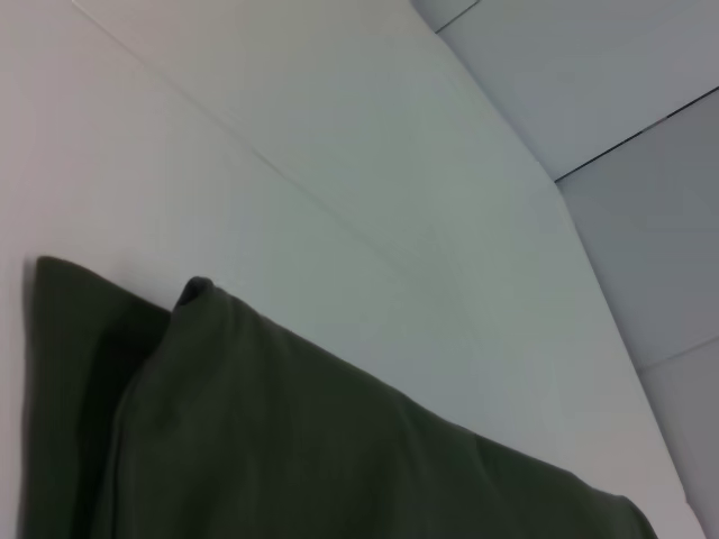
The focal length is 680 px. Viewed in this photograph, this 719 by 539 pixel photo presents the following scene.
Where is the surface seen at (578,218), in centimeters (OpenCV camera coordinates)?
(37.8, -9.3, 114.9)

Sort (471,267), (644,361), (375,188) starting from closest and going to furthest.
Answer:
(375,188)
(471,267)
(644,361)

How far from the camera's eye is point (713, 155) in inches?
41.09

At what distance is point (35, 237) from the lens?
0.720 feet

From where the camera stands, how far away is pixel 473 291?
55.7cm

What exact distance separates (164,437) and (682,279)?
96.1 centimetres

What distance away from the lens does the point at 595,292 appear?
1.019 metres

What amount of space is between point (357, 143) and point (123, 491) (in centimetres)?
35.7

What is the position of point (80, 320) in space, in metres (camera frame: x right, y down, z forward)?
(-0.083, 0.014, 0.212)

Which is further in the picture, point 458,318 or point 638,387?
point 638,387

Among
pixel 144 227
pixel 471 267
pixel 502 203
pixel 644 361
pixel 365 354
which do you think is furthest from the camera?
pixel 644 361

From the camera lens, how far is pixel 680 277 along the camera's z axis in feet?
3.289

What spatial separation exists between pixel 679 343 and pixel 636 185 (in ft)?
0.909

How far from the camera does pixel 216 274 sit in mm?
286

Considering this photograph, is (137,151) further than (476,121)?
No

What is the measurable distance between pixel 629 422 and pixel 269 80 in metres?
0.593

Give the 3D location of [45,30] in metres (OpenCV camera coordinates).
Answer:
(-0.121, -0.097, 0.274)

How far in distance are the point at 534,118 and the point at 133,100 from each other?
90.1 cm

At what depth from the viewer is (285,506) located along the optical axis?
24.1 centimetres

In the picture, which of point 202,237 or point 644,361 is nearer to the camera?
point 202,237

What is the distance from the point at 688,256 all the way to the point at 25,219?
98.6 centimetres

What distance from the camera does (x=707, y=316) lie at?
95.6 centimetres

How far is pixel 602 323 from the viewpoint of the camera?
94.8 centimetres
